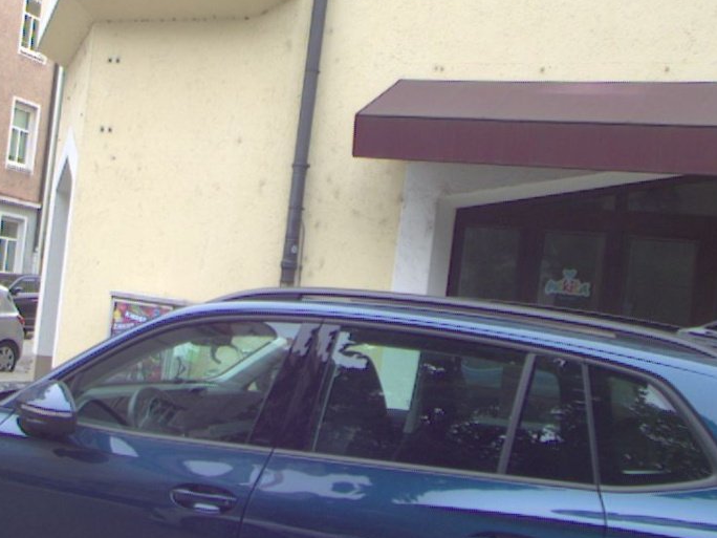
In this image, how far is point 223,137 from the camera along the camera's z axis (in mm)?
9267

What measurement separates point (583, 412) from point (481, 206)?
19.3ft

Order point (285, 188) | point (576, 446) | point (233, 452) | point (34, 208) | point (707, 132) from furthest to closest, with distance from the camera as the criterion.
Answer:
point (34, 208) → point (285, 188) → point (707, 132) → point (233, 452) → point (576, 446)

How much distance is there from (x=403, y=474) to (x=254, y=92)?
21.6 feet

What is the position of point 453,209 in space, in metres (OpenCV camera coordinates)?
(0.75, -0.46, 8.76)

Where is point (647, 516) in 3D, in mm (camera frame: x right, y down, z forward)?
(735, 617, 2773)

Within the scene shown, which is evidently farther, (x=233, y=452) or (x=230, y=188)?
(x=230, y=188)

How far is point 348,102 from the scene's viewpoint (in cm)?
887

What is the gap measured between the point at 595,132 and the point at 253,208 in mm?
3102

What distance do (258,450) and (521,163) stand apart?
15.3 ft

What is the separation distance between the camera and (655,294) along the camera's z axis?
12.9 m

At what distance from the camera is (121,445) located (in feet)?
11.2

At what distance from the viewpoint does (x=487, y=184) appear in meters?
8.35

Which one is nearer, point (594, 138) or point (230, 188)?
point (594, 138)

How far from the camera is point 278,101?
9074mm

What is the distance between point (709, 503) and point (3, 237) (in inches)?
1221

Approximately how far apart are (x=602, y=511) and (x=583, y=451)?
0.59 ft

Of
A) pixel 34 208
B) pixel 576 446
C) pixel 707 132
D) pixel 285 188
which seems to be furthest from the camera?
pixel 34 208

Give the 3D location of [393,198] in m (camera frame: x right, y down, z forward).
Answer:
(0.26, -0.54, 8.64)

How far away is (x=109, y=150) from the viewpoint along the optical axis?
31.9ft

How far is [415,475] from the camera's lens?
3.02 m

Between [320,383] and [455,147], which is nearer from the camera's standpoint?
[320,383]

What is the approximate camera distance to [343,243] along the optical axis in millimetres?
8735
